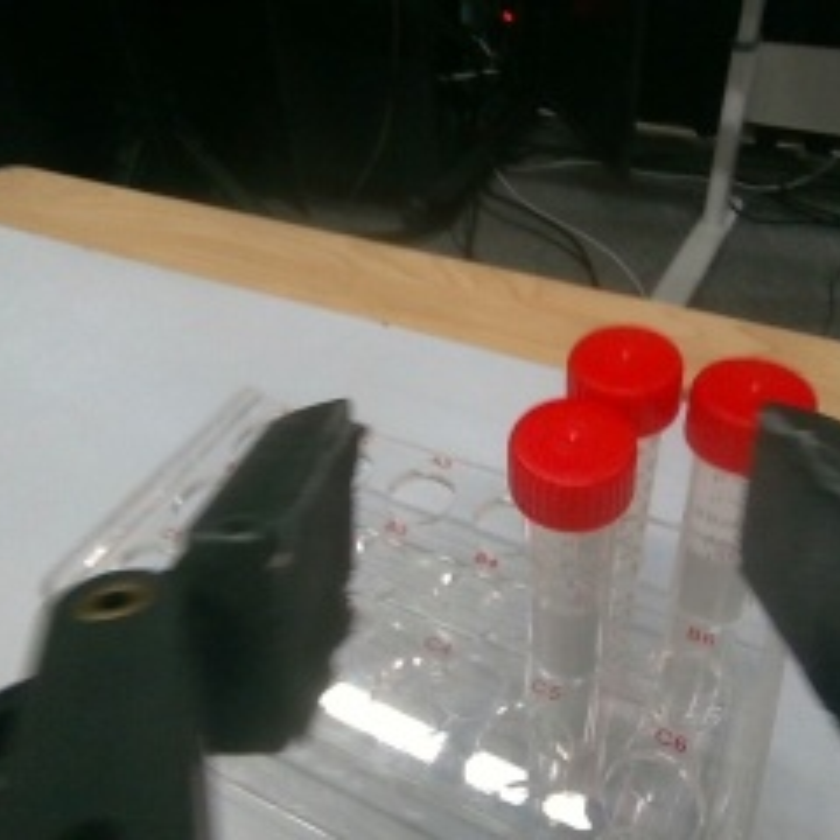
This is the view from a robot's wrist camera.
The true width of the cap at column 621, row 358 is 2.0 cm.
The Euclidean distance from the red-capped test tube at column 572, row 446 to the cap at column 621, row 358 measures 2.4 cm.
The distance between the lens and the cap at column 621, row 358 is 13.6 cm.
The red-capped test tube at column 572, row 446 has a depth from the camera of 12.1 cm.
